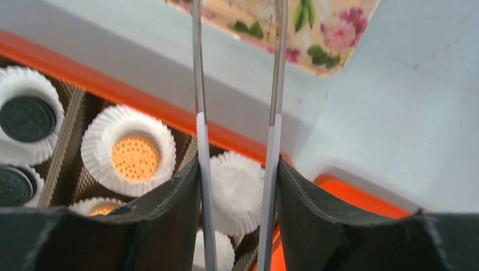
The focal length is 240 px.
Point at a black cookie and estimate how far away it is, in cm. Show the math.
Pixel: (27, 114)
Edge pixels: (28, 96), (28, 142)
Span in the image = 142 - 96 = 46 px
Actual span ≈ 4.5 cm
Depth = focal length × actual span / span in the image = 240 × 4.5 / 46 = 23.5 cm
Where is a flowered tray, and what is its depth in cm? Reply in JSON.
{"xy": [326, 22], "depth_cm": 23.3}
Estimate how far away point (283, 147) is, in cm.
26.9
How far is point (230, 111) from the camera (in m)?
0.255
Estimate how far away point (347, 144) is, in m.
0.272
